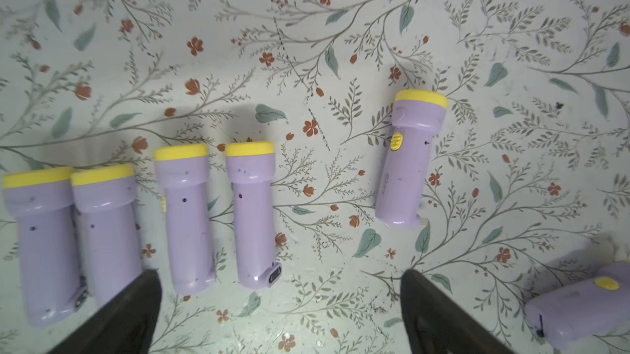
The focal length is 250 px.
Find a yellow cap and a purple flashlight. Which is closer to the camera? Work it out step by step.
Yellow cap: at (91, 176), depth ≈ 19.6 cm
Purple flashlight: at (418, 107), depth ≈ 21.9 cm
Comparison: 19.6 < 21.9
Closer: yellow cap
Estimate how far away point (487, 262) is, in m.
0.254
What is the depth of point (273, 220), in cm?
22.5
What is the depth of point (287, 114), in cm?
25.0
